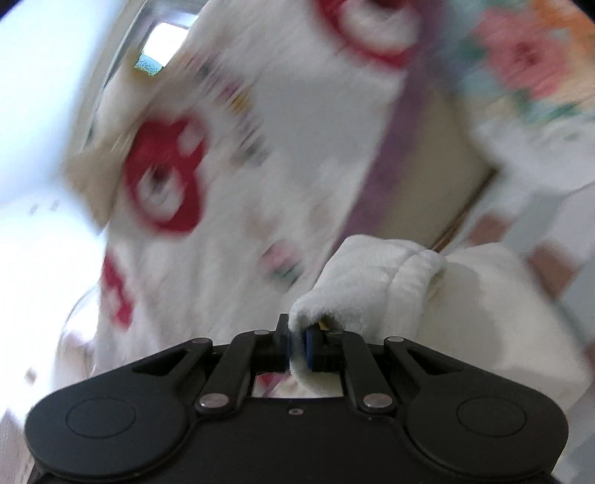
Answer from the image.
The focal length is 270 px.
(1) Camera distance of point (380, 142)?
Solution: 33.1 cm
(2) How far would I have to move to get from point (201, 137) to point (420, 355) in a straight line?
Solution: 42.2 cm
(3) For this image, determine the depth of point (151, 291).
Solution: 51.6 cm
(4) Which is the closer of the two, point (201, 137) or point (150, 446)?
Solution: point (150, 446)
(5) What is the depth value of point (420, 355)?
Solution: 8.0 cm
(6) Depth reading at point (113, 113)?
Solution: 36.8 cm
